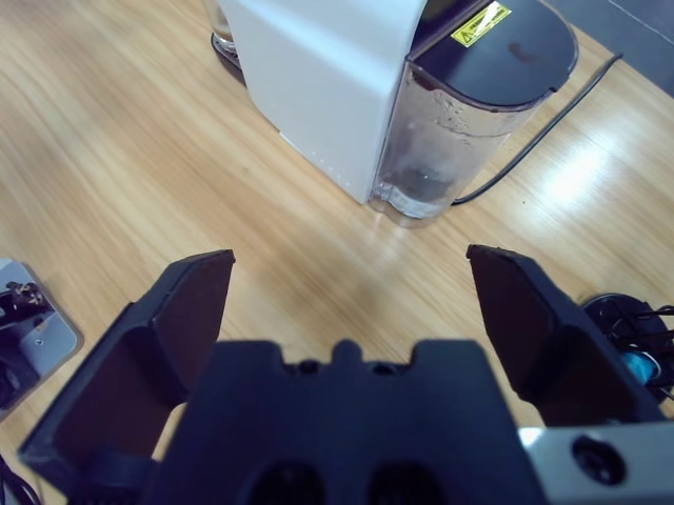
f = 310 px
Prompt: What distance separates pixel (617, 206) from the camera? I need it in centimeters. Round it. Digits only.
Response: 35

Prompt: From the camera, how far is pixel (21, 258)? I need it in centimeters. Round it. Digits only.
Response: 29

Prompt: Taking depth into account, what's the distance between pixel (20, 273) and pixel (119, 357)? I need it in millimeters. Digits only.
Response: 326

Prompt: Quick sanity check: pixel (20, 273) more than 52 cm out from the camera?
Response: No.

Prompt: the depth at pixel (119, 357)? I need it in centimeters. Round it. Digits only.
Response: 7

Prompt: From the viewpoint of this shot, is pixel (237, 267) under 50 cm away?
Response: Yes.

